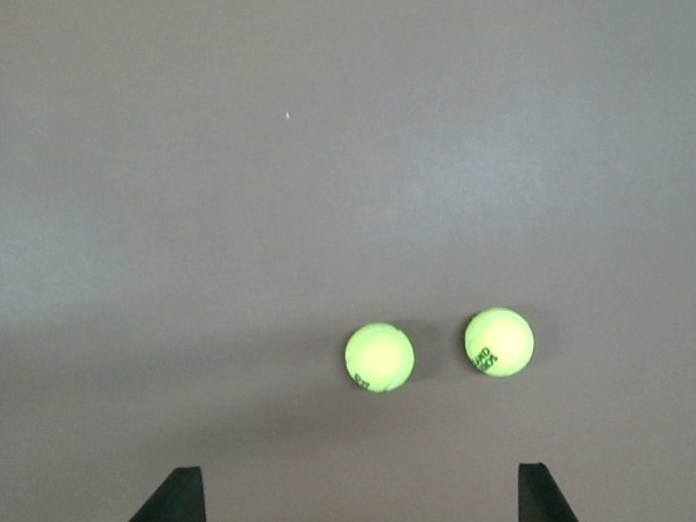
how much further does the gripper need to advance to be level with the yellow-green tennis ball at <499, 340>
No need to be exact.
34cm
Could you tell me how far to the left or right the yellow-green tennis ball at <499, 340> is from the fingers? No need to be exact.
right 11cm
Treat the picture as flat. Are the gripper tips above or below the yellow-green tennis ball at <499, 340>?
below
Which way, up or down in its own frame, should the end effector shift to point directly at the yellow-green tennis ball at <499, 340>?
down
